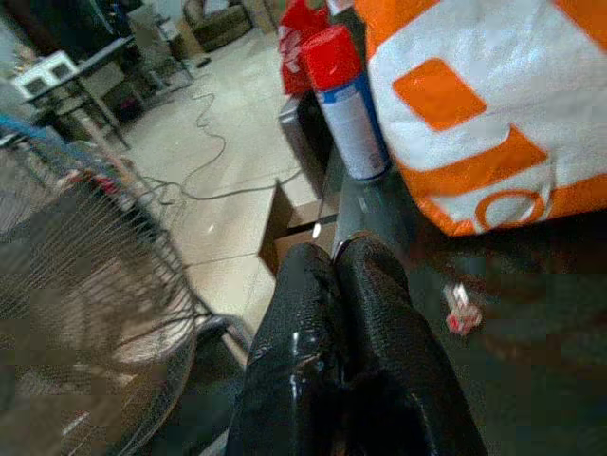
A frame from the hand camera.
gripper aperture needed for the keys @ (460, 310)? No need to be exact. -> about 2 centimeters
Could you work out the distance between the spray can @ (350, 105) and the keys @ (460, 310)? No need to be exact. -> about 26 centimeters
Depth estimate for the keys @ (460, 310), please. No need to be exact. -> about 32 centimeters
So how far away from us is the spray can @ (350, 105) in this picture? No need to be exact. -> about 45 centimeters
